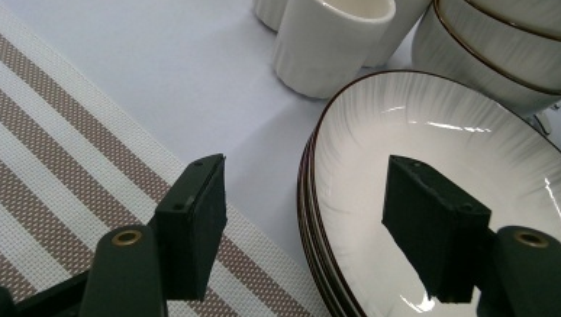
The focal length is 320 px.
Q: ok so pixel x=129, y=193 and pixel x=86, y=9, which one is further away from the camera in this shot
Answer in JSON.
A: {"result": "pixel x=86, y=9"}
Q: Report the depth value at pixel x=325, y=241. Answer in inches. Answer in JSON.
A: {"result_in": 4.8}
Q: Determine the distance from pixel x=142, y=172 to pixel x=484, y=303. Answer in inches. Answer in JSON.
A: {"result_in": 5.9}
Q: Is pixel x=142, y=172 nearer the camera than pixel x=502, y=103 is? Answer in JSON.
A: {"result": true}
Q: Distance of pixel x=497, y=125 from the lens (inches)? Answer in JSON.
A: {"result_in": 8.2}
Q: If I drew a straight line from pixel x=497, y=125 to pixel x=502, y=103, how long would it be (inches)? Answer in JSON.
A: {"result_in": 0.6}
Q: depth of pixel x=484, y=303
Answer in inches. Answer in JSON.
A: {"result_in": 2.6}
Q: What distance is there between pixel x=129, y=193 and pixel x=86, y=9 (inches)? Answer in JSON.
A: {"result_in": 5.8}
